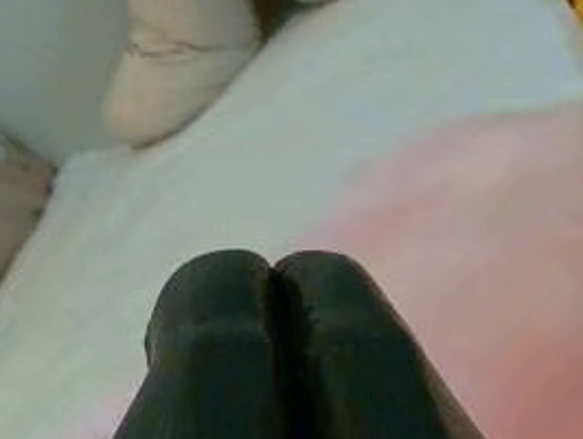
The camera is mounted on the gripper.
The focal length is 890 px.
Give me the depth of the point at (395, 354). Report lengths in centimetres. Approx. 7.5 centimetres
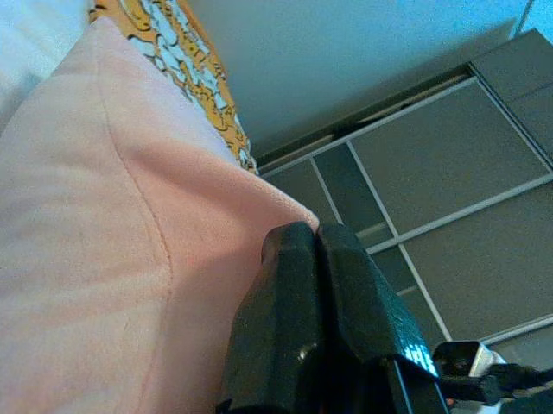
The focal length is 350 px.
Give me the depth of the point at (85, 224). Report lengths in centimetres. Approx. 10.6 centimetres
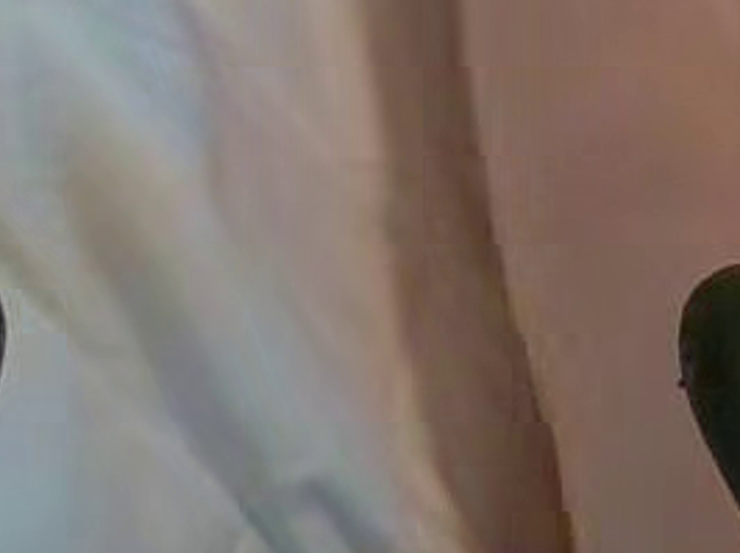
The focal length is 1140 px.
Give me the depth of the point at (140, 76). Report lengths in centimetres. Approx. 23.2 centimetres
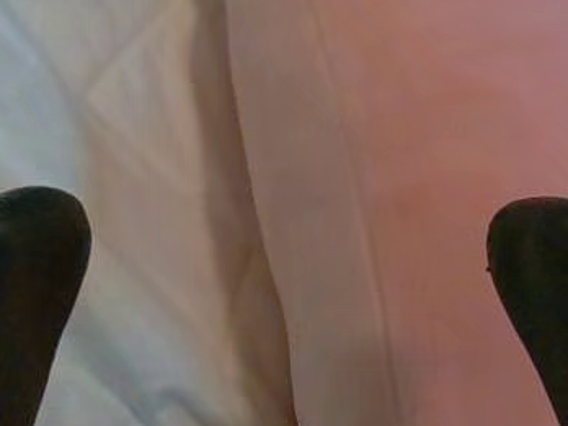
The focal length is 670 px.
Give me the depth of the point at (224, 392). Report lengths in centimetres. Approx. 23.5 centimetres
